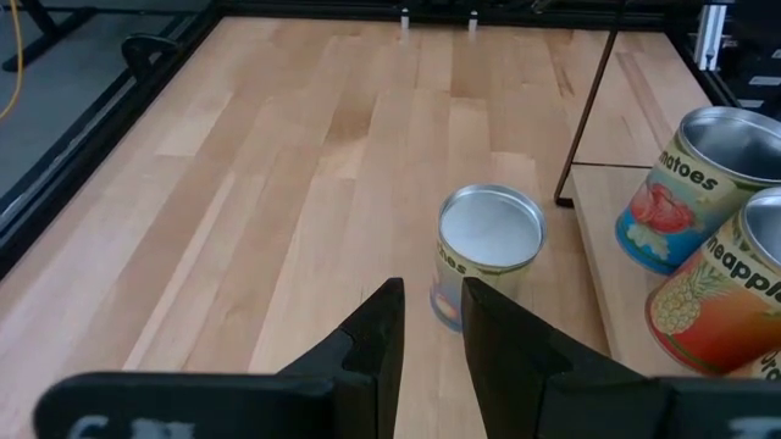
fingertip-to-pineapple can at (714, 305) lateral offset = Right by 16.1 centimetres
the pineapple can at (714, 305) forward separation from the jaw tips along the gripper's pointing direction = 8.6 centimetres
